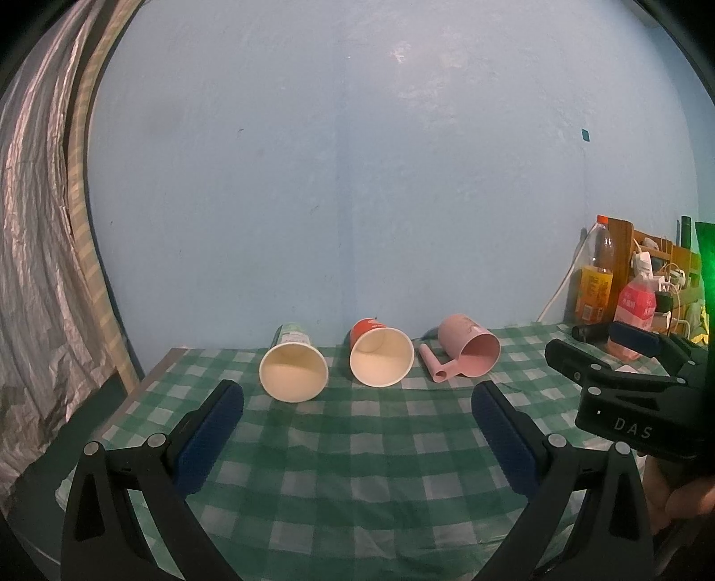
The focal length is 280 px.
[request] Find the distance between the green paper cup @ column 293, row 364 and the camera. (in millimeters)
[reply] 373 millimeters
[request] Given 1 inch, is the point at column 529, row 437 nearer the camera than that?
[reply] No
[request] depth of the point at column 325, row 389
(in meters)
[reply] 0.364 meters
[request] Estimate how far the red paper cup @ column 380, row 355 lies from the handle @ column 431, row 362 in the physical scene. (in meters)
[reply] 0.077 meters
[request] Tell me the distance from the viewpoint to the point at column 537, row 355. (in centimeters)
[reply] 41.2 centimeters
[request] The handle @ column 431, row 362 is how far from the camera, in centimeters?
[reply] 39.2 centimeters
